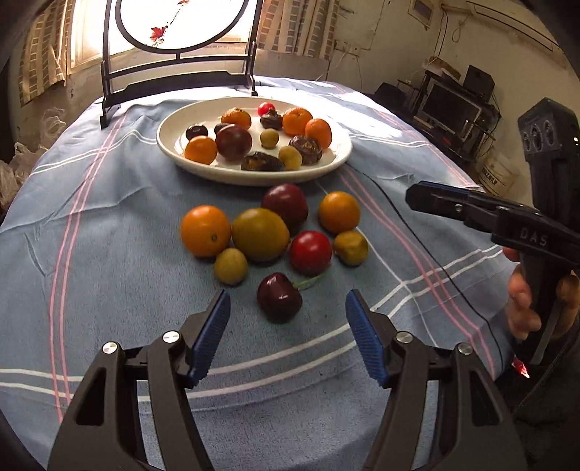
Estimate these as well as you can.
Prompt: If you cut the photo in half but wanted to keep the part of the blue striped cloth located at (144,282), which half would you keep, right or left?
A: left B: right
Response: A: left

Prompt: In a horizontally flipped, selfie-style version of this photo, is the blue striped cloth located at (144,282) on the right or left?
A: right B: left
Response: A: right

